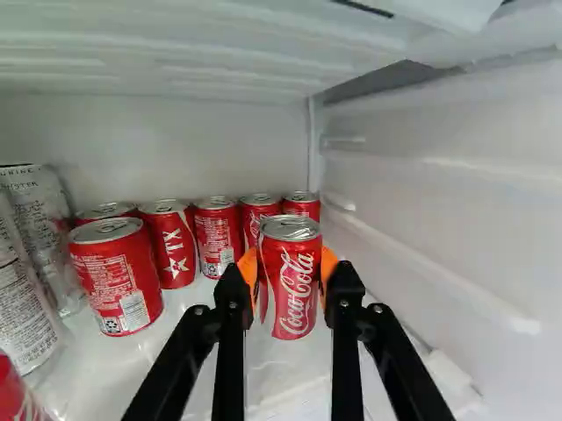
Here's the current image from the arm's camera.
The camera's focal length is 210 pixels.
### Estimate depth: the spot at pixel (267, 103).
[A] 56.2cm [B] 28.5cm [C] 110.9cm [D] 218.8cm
B

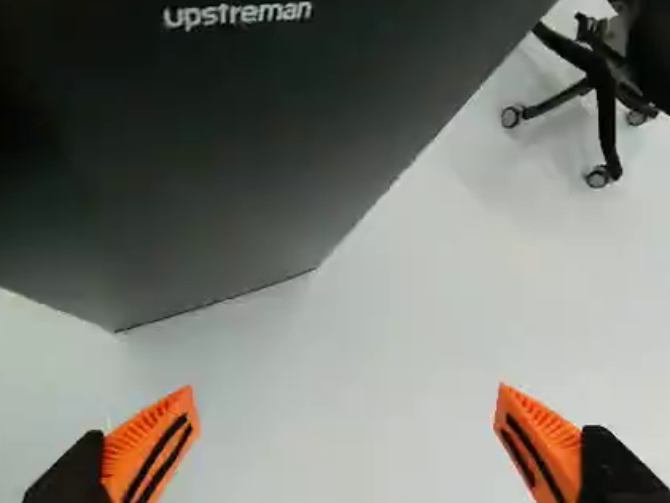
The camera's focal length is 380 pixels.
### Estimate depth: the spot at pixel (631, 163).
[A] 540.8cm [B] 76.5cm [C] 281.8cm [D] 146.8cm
D

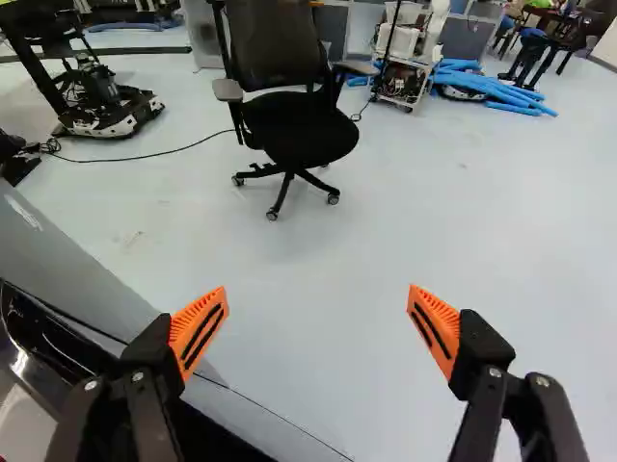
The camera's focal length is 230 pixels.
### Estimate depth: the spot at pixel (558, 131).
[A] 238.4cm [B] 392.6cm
A

